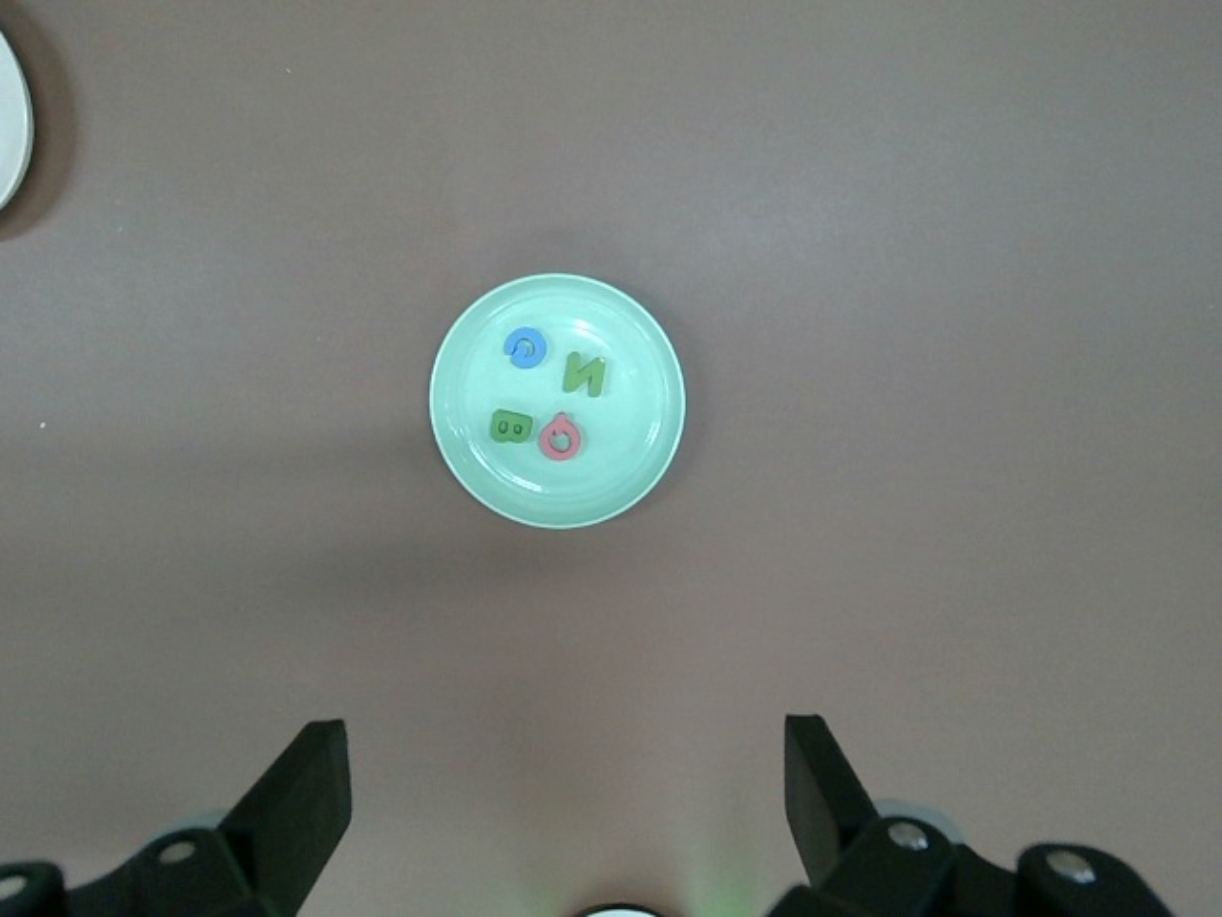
The width of the green plate is 19.7 cm.
